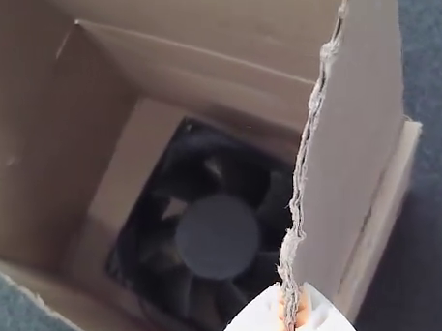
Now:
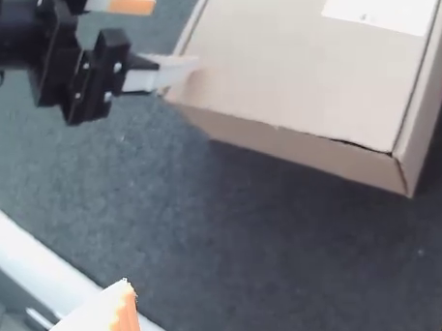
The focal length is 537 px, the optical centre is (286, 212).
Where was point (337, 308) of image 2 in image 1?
out of view
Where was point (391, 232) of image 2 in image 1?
out of view
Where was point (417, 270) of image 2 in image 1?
out of view
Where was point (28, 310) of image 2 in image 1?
out of view
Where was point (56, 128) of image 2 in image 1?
out of view
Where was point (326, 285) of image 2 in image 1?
out of view
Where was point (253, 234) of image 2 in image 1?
out of view
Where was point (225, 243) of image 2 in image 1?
out of view
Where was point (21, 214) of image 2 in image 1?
out of view
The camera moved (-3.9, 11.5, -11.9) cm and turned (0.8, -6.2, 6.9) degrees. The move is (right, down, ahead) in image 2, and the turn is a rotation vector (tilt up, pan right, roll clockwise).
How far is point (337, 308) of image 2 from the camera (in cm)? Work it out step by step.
Same point in image 1: out of view, so can't triangulate
Estimated depth: about 36.8 cm
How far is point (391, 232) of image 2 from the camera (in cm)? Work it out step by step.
Same point in image 1: out of view, so can't triangulate
Estimated depth: about 36.8 cm
